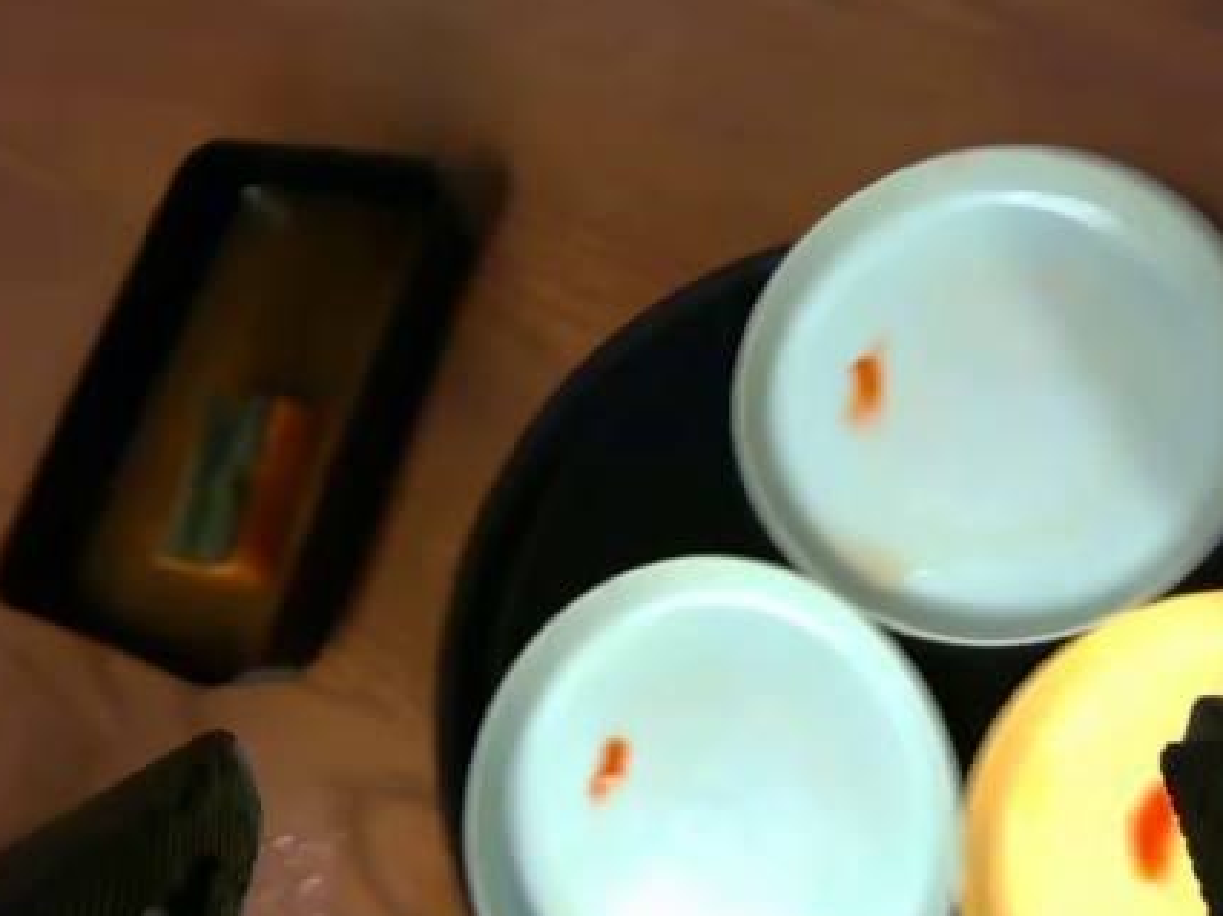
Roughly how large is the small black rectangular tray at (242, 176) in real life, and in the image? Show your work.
Physical size ≈ 27.1 cm
Edge pixels: (141, 655), (345, 152)
Apparent size = √((345 − 141)² + (655 − 152)²) = 543 px
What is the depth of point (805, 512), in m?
0.366
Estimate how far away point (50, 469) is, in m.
0.480
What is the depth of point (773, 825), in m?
0.338
